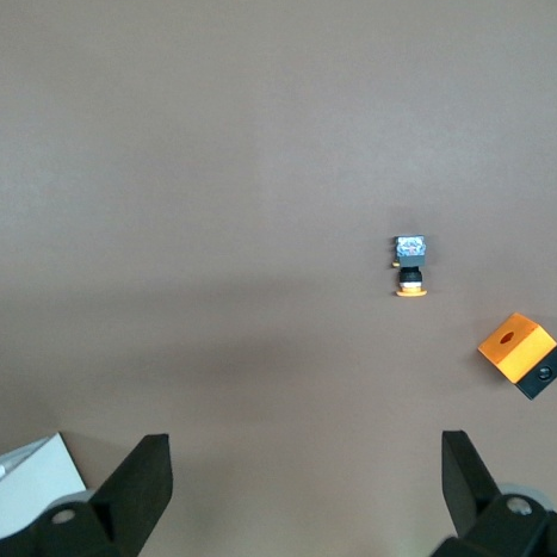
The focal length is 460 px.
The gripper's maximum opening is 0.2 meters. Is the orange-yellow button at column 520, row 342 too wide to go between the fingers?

Nope

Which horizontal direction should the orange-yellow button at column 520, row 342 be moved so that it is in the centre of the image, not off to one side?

left

